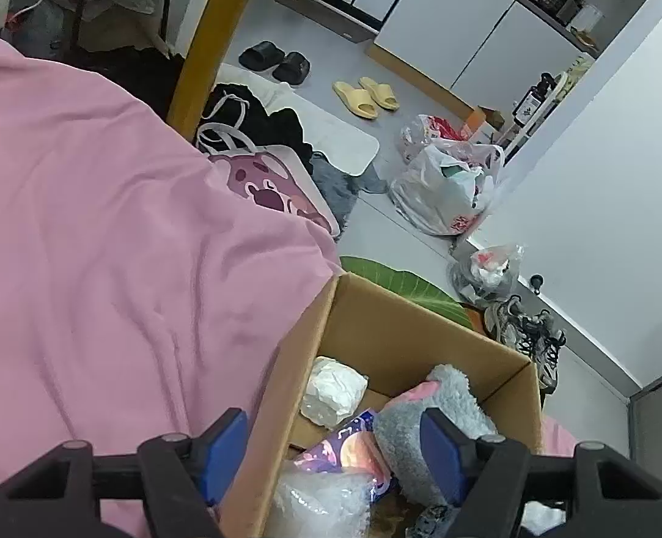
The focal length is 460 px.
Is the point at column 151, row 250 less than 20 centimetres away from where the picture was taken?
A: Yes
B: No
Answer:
B
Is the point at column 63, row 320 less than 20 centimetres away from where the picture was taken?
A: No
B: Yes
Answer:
A
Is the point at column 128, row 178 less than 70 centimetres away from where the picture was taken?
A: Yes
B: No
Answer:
A
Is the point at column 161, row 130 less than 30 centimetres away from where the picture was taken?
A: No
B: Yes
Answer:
A
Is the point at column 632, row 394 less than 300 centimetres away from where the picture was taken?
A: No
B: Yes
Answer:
B
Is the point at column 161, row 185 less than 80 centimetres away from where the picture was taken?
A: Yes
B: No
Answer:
A
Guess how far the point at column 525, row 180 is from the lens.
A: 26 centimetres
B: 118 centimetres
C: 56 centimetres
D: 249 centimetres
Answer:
B
